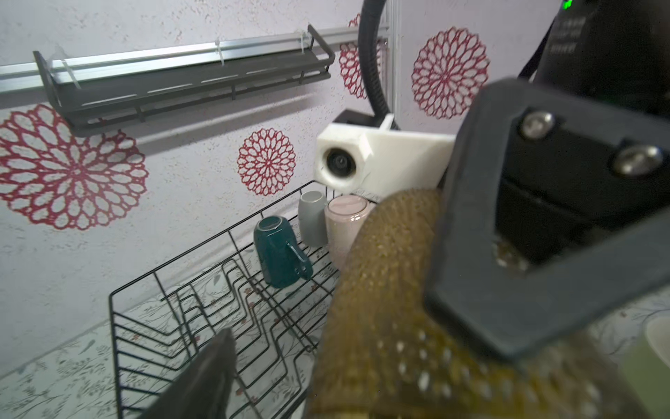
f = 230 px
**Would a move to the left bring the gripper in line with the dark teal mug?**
Yes

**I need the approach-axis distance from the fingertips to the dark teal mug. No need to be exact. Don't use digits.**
Two hundred seventy millimetres

